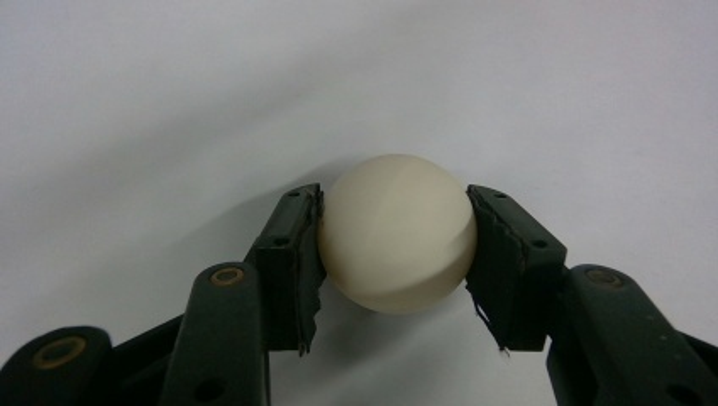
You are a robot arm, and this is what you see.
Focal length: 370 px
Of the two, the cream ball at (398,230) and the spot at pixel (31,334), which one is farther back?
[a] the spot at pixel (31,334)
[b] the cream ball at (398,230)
a
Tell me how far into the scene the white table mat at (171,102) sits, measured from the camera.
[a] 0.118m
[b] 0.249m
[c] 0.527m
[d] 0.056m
a
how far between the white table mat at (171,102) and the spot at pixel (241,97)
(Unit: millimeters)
22mm
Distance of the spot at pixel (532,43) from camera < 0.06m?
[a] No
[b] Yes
a
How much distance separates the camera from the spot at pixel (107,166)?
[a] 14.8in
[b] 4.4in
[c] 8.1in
b
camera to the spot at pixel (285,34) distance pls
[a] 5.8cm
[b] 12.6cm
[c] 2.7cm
b
